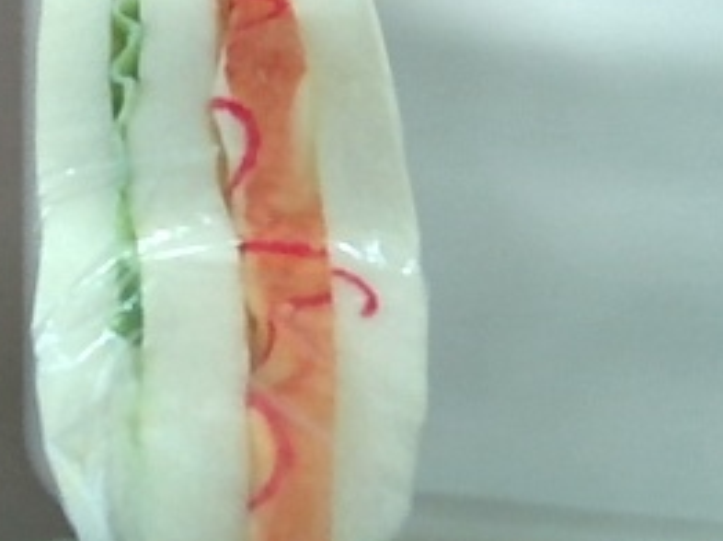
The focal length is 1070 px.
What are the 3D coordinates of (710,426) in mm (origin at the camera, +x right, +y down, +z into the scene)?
(99, 43, 314)

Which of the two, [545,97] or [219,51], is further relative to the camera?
[545,97]

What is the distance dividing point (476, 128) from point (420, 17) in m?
0.033

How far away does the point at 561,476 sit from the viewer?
0.321m

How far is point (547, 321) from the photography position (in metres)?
0.302

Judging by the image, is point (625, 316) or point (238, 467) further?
point (625, 316)

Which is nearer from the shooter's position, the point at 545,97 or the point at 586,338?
the point at 545,97

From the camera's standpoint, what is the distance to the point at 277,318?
0.362 ft

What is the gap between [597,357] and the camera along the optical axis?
12.05 inches

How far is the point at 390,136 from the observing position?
0.113 meters

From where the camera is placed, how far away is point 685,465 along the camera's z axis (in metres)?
0.319

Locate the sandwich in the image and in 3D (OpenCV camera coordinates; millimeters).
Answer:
(233, 310), at (-13, 4, 109)

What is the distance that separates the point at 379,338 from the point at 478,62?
177mm

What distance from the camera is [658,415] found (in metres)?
0.313

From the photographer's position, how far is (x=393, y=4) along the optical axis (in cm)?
27.0

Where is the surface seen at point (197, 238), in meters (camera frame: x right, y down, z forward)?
(-0.017, -0.003, 0.109)

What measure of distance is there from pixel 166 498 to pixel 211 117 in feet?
0.128

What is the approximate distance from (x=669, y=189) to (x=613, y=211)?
1.5 cm
